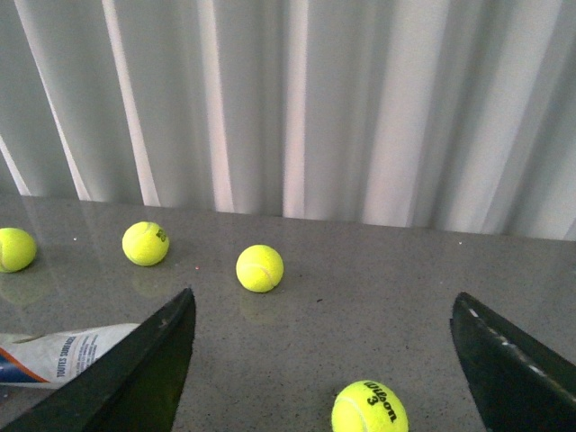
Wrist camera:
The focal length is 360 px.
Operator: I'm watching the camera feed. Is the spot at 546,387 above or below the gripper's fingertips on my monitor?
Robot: Below
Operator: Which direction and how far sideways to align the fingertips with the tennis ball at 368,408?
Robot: Right: 6.0 cm
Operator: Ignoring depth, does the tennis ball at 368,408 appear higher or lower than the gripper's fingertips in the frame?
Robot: Lower
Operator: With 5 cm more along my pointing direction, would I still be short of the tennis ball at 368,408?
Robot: Yes
